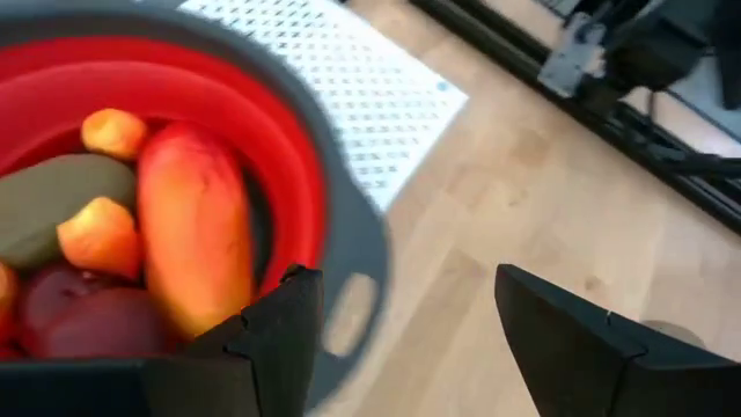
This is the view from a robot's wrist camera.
Which way should the elongated red-orange fruit at pixel (195, 226) slide to get farther from the centre of the photo, right or left?
Left

Would a right-to-left scan of this photo reach the elongated red-orange fruit at pixel (195, 226) before the dark red ball at pixel (66, 316)?
Yes

